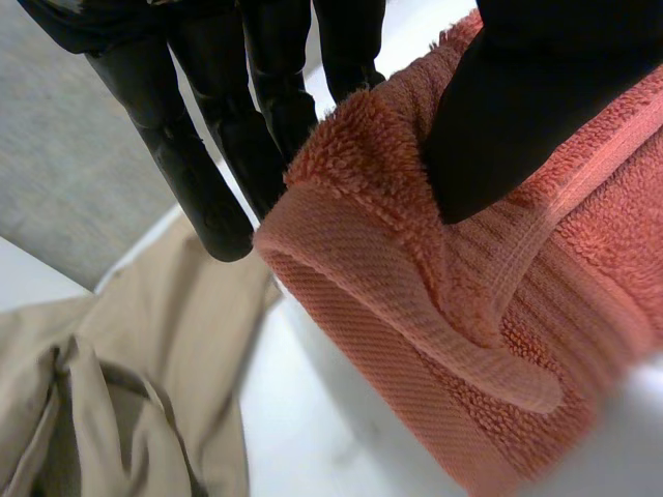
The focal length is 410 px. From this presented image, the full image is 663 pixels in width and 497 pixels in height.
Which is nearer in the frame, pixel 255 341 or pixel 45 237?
pixel 255 341

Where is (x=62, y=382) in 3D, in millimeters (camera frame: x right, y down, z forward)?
(-122, 59, 182)

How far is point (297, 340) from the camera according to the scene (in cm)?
25.1

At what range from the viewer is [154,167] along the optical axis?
2.078ft

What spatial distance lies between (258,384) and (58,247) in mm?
546

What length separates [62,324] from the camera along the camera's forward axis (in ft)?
1.179

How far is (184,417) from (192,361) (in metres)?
0.034

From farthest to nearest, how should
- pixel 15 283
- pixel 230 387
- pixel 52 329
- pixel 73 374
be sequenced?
pixel 15 283
pixel 52 329
pixel 230 387
pixel 73 374

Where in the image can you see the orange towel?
[414,311]

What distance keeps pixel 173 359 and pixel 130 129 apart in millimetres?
469

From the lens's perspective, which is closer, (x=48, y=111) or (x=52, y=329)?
(x=52, y=329)

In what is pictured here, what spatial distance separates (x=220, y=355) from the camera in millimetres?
253

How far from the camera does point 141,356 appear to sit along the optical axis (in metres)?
0.267

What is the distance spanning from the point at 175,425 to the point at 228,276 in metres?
0.100

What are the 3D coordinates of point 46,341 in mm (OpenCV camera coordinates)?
(-242, 76, 341)

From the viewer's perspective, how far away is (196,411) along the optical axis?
23.5 cm

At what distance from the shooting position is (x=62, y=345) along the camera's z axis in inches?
7.42

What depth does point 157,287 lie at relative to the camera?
11.15 inches
